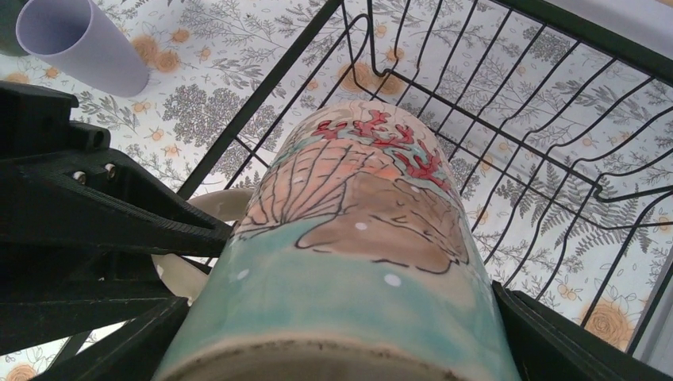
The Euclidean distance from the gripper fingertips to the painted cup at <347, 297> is 0.041 m.
